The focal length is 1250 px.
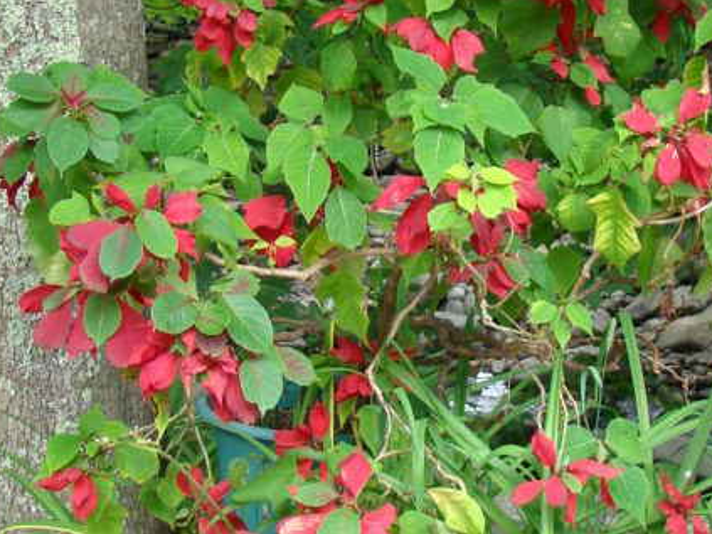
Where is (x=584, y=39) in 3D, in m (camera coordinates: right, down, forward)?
(0.43, -0.42, 2.29)

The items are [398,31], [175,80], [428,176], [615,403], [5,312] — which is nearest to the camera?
[428,176]

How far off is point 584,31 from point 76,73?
932mm

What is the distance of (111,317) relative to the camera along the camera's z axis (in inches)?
69.7

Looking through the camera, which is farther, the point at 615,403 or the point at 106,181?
the point at 615,403

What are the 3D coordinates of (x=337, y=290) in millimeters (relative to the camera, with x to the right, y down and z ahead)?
(-30, 39, 2082)

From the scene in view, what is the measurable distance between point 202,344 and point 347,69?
2.13 feet

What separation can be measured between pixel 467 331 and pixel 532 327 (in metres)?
0.14

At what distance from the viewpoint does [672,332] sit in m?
5.57

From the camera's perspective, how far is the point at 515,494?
6.17ft

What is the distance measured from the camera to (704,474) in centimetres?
334

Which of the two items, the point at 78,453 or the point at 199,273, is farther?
the point at 199,273

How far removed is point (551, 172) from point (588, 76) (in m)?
0.22

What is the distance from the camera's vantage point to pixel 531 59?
90.0 inches

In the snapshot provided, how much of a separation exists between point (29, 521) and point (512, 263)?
1.01 meters

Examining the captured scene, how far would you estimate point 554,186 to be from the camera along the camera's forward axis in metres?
2.08

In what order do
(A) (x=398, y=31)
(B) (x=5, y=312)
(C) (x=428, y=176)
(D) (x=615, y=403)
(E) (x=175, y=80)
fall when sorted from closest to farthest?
(C) (x=428, y=176) < (A) (x=398, y=31) < (B) (x=5, y=312) < (E) (x=175, y=80) < (D) (x=615, y=403)

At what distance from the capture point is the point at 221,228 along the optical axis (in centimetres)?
180

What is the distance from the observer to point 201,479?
2.40 metres

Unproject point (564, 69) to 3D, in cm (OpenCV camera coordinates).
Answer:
(37, -35, 220)

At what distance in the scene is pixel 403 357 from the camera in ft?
7.64

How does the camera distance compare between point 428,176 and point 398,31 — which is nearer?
point 428,176

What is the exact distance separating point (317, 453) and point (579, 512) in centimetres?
45
